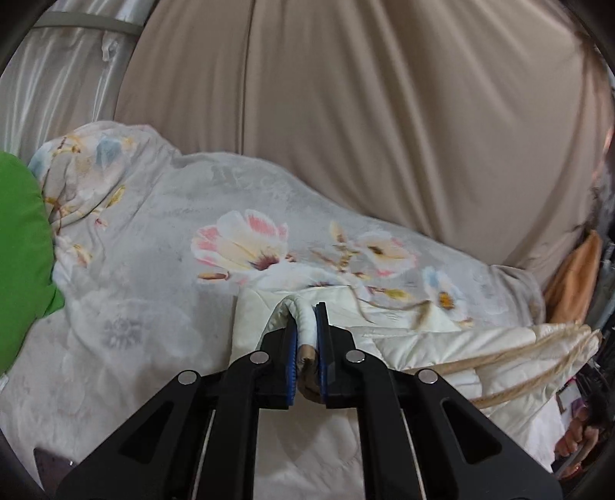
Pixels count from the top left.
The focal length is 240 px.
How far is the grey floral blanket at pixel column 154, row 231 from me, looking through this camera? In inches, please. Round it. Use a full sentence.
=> Measured from the camera, the grey floral blanket at pixel column 154, row 231 is 15 inches away.
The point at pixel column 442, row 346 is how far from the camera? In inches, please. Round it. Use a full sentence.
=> The camera is separated from the point at pixel column 442, row 346 by 6 inches.
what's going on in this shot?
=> A black gripper is holding a bunched-up piece of cream fabric over a grey floral cover, with beige curtain-like cloth behind it.
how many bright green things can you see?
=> There's one, at the left edge.
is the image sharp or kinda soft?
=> a bit soft and blurry
